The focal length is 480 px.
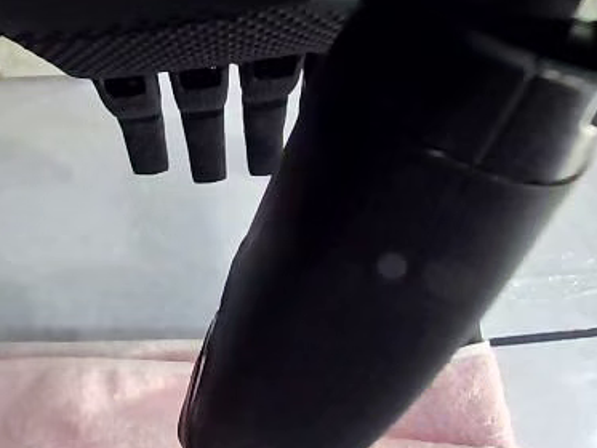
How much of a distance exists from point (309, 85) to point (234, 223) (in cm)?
29.5

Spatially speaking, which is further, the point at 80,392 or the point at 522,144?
the point at 80,392

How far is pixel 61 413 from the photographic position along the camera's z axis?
9.04 inches

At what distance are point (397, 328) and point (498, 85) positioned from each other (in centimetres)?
2.5

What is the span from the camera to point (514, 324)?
0.370m

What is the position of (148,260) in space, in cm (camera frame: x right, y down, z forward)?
(-10.4, 2.5, 32.7)

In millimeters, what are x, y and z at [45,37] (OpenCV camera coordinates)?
(-32, -24, 59)

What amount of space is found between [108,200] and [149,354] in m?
0.120

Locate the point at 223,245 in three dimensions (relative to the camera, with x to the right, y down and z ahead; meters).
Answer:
(-0.053, 0.016, 0.340)

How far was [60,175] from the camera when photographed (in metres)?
0.328

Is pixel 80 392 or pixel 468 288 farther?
pixel 80 392

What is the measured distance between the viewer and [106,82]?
118mm

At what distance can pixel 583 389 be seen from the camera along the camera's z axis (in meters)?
0.368

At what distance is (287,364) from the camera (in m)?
0.057

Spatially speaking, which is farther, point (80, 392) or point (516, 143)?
point (80, 392)

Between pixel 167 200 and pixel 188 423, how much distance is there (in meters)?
0.278

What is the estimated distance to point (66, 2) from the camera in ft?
0.163

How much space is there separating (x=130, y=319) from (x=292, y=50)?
278 millimetres

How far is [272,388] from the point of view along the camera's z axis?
5.9cm

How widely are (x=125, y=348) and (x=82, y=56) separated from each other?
236mm

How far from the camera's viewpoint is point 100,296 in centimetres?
31.3
